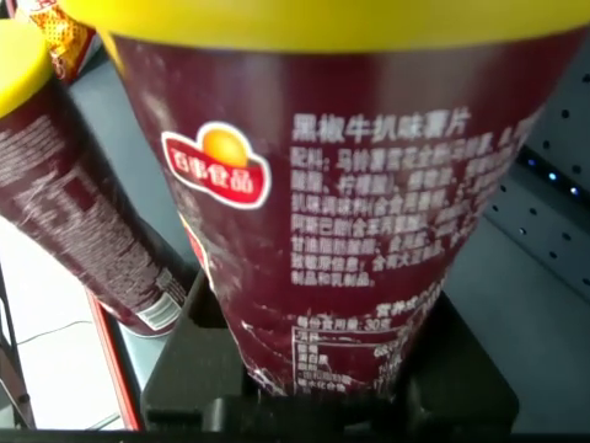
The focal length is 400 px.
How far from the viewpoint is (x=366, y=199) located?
0.045 m

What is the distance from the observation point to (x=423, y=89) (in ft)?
0.122

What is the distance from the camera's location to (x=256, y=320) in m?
0.066

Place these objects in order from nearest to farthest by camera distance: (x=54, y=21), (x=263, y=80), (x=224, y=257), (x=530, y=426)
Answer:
(x=263, y=80) → (x=224, y=257) → (x=530, y=426) → (x=54, y=21)

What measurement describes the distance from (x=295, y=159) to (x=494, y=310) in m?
0.275

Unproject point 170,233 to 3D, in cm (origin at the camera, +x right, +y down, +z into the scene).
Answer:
(-10.3, 1.0, 32.7)

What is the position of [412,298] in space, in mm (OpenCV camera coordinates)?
(17, 11, 61)

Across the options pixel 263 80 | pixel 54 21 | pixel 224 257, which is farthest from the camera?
pixel 54 21

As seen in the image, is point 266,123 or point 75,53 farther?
point 75,53

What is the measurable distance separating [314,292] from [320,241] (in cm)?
1.0

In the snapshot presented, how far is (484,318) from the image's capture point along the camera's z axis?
0.272m

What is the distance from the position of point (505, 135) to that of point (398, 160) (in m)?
0.013

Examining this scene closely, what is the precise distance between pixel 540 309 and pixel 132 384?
28.4cm

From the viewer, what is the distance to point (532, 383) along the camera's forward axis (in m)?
0.249

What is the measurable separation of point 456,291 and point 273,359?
0.803ft

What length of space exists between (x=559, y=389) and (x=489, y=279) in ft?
0.244

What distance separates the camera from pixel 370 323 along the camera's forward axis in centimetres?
6.3

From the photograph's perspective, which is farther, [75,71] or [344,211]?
[75,71]

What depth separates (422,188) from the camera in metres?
0.046

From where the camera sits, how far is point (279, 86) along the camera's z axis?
0.037 m

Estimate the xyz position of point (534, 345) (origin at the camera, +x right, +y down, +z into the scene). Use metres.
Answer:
(0.149, 0.077, 0.259)

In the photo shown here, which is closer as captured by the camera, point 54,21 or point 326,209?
point 326,209

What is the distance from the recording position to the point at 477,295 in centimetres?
28.2
